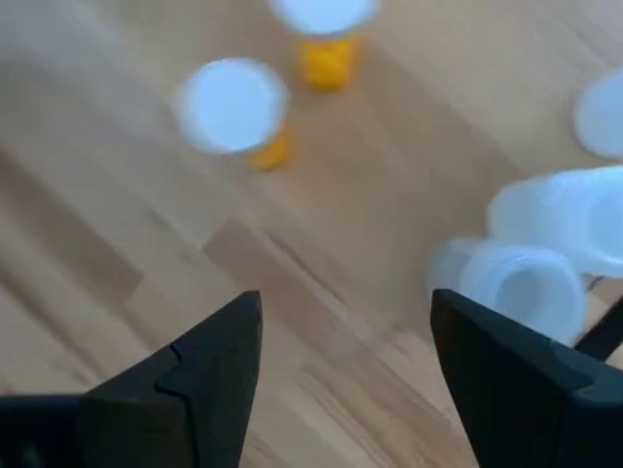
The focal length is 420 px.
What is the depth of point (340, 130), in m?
0.18
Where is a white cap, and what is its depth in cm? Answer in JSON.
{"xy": [234, 92], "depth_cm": 11.6}
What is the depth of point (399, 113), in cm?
17.6
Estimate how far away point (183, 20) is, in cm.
32.7
